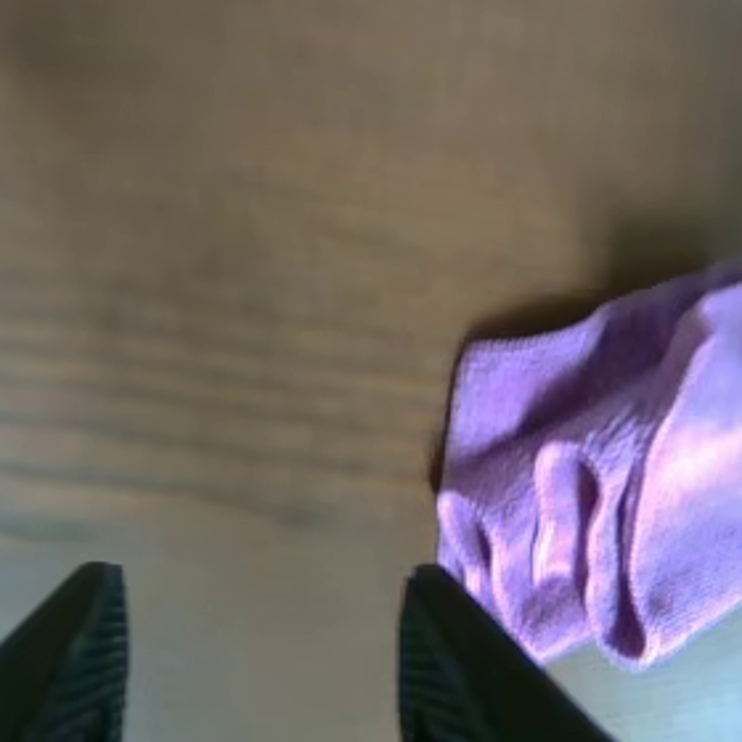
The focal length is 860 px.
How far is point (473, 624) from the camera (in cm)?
7.7
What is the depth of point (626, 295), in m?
0.343
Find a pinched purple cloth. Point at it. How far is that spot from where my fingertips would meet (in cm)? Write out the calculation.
Where the fingertips would meet: pixel (247, 605), depth: about 9.5 cm
Pinched purple cloth: pixel (624, 449), depth: about 30.3 cm
Forward = object depth - fingertip depth = 30.3 - 9.5 = 20.8 cm
Right of the fingertips: about 13.1 cm
Down from the fingertips: about 1.9 cm
Total distance = sqrt(forward^2 + right^2 + down^2) = sqrt(20.8^2 + 13.1^2 + 1.9^2) = 24.7 cm
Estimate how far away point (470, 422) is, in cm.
31.8
